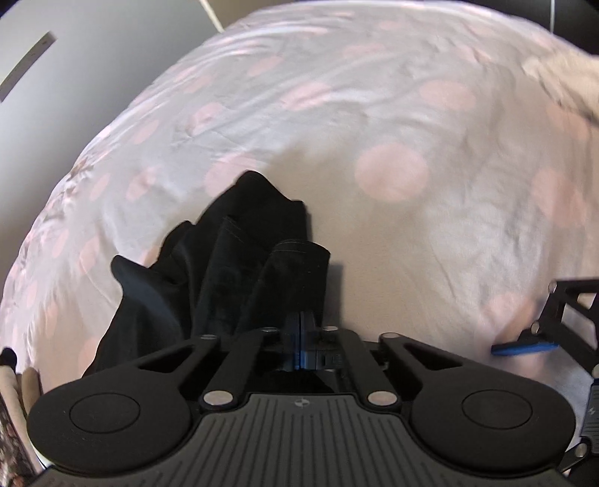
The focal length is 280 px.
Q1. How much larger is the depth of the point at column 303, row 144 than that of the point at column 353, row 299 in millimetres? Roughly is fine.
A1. About 90 mm

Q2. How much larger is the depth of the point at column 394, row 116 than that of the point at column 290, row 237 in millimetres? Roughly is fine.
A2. About 45 mm

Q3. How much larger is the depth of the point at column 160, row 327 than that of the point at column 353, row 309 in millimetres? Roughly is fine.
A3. About 33 mm

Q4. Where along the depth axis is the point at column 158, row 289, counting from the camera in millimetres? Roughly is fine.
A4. About 215 mm

